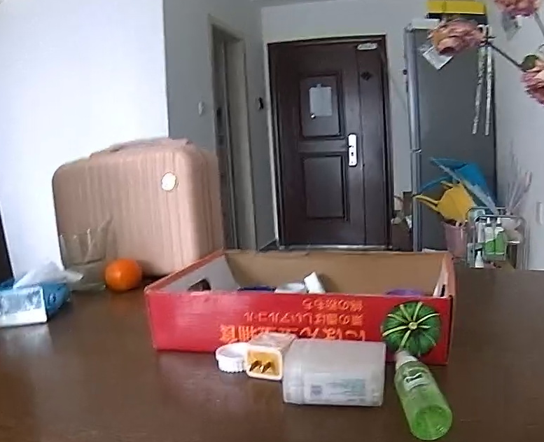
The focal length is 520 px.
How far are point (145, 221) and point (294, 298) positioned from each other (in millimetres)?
478

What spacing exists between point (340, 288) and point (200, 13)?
135.35 inches

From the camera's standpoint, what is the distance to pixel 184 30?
3394mm

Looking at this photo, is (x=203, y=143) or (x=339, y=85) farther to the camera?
(x=339, y=85)

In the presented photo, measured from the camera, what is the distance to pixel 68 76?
3.27m

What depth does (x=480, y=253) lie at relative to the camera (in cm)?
220.6

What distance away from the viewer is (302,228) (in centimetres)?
533.7

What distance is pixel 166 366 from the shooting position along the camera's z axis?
1.690ft

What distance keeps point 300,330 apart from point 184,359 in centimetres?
13.1

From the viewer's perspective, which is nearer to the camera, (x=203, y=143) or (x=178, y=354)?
(x=178, y=354)

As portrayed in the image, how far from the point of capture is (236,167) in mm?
4492

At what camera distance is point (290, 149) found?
5256mm

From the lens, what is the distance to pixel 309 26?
16.442ft

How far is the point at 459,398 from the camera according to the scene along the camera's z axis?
403 mm

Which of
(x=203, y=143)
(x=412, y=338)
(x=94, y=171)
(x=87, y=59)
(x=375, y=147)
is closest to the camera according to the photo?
(x=412, y=338)

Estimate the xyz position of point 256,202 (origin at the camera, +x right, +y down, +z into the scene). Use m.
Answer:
(-0.141, -0.176, 4.807)

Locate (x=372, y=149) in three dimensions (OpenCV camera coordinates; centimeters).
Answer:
(96.7, -72.2, 504.4)

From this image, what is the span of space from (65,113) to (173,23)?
0.93 m

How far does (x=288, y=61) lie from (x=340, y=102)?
2.221ft

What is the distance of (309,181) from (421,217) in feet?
6.61

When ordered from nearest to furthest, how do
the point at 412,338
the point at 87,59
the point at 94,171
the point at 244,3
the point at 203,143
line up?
the point at 412,338 < the point at 94,171 < the point at 87,59 < the point at 203,143 < the point at 244,3

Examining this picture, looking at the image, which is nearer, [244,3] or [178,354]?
[178,354]

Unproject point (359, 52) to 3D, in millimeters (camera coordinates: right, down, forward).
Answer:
(838, -1696, 4946)
